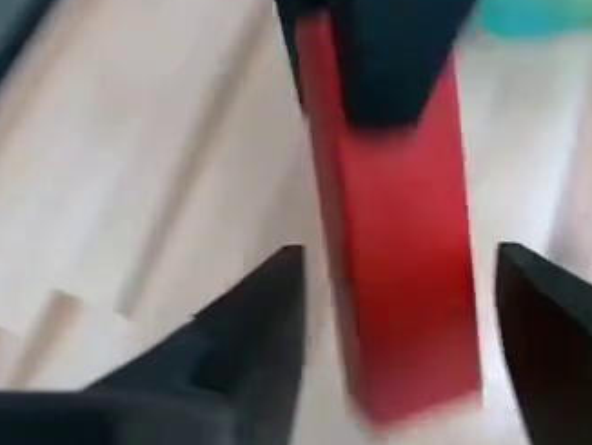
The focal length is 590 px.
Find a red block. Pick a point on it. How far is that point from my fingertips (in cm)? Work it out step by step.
Where the fingertips would meet: at (395, 273), depth ≈ 10.9 cm
Red block: at (393, 189), depth ≈ 9.4 cm
Forward = object depth − fingertip depth = 9.4 − 10.9 = -1.5 cm
Right of the fingertips ≈ -0.2 cm
Down from the fingertips ≈ -1.6 cm
Total distance = √(forward² + right² + down²) = √((-1.5)² + (-0.2)² + (-1.6)²) = 2.2 cm
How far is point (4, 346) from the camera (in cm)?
28.3
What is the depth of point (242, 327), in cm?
7.2
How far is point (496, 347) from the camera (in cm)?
25.7
